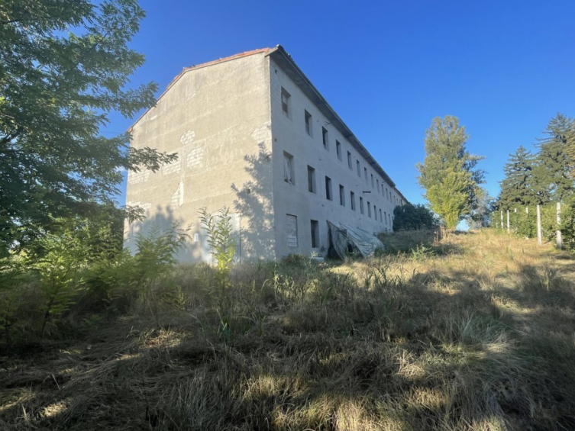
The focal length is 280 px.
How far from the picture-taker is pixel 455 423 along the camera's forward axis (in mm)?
1857

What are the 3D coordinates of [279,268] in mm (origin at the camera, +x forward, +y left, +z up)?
(6752, 215, -1276)

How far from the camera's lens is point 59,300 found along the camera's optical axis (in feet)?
9.41

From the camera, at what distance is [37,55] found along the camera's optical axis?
506 cm

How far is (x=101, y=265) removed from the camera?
3988 millimetres

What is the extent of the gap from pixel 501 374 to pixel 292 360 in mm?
1653

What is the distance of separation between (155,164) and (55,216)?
3.05 meters

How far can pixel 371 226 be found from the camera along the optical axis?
23.9m

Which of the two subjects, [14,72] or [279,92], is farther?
[279,92]

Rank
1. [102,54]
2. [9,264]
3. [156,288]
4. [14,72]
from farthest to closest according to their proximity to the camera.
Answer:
1. [102,54]
2. [14,72]
3. [156,288]
4. [9,264]

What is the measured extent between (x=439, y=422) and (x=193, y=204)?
38.9 ft

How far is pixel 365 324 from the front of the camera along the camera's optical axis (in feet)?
11.7

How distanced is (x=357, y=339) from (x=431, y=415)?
1.12 meters

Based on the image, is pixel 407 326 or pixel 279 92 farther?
pixel 279 92

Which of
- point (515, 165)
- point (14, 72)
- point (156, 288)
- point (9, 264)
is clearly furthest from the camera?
point (515, 165)

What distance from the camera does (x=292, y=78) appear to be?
1329 cm

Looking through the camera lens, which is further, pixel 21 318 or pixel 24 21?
pixel 24 21

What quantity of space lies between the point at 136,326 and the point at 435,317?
365 cm

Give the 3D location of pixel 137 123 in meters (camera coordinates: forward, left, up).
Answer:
(15.26, 8.37, 5.13)

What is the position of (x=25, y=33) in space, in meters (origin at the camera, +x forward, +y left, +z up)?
(5.13, 4.99, 3.46)

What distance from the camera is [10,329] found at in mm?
2776

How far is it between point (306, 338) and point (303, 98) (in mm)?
13425

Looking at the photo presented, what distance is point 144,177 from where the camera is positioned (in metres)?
14.1
